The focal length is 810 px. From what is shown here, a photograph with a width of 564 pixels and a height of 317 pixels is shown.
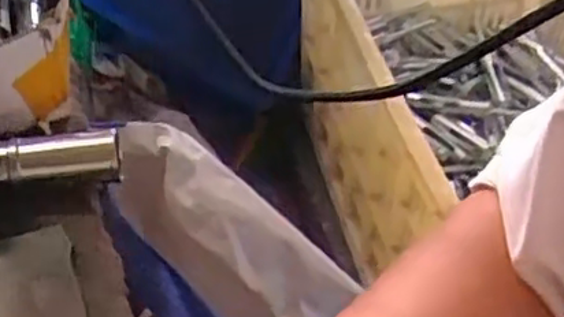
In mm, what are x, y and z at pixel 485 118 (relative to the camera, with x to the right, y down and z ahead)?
(217, -43, 936)

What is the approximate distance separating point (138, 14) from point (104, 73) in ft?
0.306

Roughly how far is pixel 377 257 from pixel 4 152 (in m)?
0.485

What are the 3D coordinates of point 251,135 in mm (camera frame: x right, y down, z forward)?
(-40, -27, 1006)

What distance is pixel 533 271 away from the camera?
35.0 centimetres

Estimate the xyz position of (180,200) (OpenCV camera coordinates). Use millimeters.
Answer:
(-83, 34, 652)

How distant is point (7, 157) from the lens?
415 mm

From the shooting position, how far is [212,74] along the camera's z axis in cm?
96.8

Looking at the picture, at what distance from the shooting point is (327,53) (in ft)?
2.810

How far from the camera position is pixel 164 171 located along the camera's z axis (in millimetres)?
669

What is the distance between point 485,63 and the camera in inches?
37.77

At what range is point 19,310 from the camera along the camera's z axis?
0.368 meters

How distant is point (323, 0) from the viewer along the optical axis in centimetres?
85.4

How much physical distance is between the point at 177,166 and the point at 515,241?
0.353 m

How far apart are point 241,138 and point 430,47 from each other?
24.4 cm

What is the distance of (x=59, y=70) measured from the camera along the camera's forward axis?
462mm
